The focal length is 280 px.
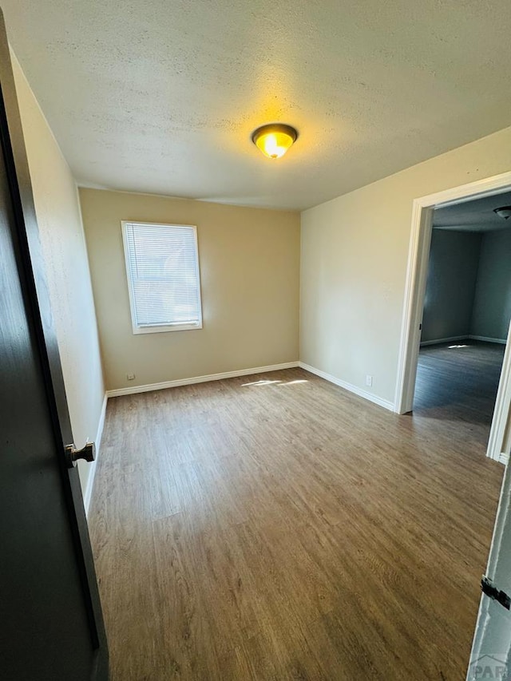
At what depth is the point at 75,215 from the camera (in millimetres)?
2682

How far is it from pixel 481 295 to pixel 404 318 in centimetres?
540

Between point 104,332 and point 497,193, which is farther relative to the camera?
point 104,332

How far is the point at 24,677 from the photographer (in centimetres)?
45

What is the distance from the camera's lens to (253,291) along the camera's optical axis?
13.9 ft

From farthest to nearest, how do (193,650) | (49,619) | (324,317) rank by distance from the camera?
(324,317)
(193,650)
(49,619)

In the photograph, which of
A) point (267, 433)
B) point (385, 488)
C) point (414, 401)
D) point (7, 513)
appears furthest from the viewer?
point (414, 401)

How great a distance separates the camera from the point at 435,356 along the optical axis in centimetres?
535

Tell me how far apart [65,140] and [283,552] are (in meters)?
3.17

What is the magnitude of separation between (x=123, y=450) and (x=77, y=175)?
2.72 m

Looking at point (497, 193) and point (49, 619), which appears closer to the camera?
point (49, 619)

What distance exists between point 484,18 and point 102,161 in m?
2.67

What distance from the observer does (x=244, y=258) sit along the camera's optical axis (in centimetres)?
407

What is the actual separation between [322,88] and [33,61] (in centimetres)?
149

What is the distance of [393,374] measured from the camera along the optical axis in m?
3.08

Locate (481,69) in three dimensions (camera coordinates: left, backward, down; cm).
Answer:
(-118, -144, -141)

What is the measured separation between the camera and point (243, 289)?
416 centimetres

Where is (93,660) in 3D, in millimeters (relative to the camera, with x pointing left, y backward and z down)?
(501, -850, 988)

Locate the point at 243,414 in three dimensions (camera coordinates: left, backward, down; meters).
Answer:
(0.14, -3.11, 0.84)

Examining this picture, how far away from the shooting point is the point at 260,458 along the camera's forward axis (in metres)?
2.34

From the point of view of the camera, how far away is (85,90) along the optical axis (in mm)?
1554

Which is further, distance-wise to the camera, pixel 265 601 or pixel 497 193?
pixel 497 193

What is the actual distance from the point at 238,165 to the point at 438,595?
129 inches
